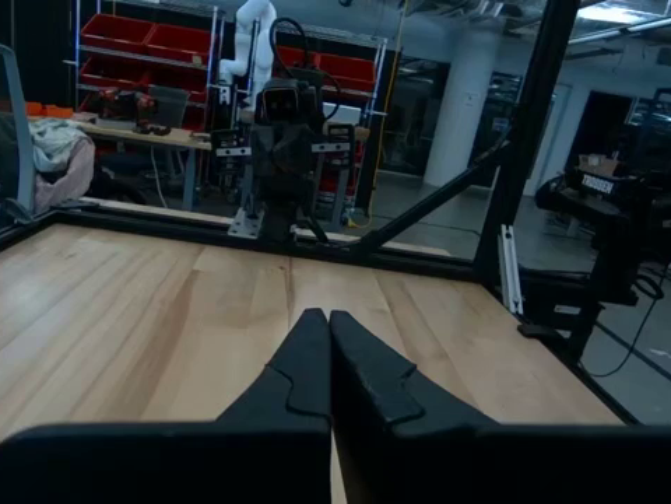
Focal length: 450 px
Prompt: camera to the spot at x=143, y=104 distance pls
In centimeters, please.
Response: 270.0 centimeters

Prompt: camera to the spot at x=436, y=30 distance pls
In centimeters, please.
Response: 495.1 centimeters

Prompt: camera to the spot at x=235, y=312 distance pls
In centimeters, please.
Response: 53.0 centimeters

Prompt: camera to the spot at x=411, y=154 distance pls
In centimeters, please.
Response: 523.0 centimeters

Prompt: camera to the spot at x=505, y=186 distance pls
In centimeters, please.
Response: 77.1 centimeters

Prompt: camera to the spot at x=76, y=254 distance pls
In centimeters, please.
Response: 60.3 centimeters

